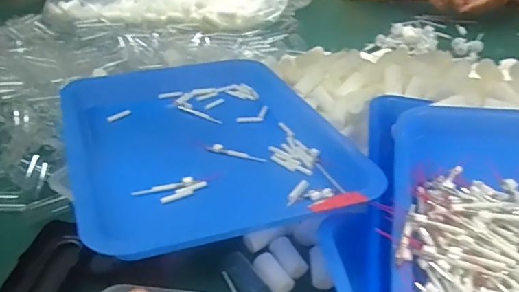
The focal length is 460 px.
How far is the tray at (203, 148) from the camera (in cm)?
49.8
